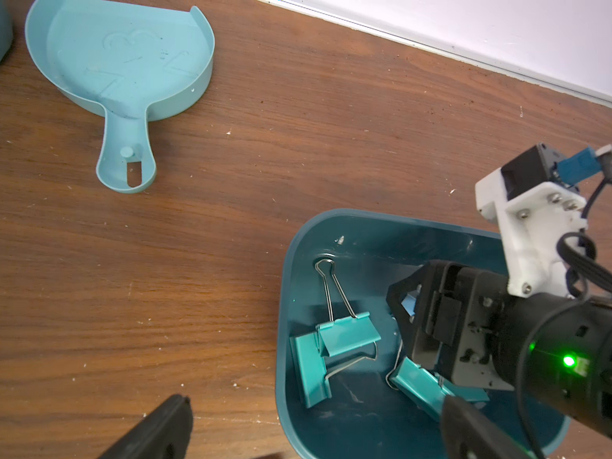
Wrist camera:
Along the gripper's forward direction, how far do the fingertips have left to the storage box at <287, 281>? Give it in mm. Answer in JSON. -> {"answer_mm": 86}
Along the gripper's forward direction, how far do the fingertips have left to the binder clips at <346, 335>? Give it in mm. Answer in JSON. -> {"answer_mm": 107}
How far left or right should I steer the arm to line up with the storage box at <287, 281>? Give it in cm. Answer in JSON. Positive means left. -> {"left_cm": 1.7}
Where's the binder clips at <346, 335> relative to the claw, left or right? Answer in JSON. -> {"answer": "right"}
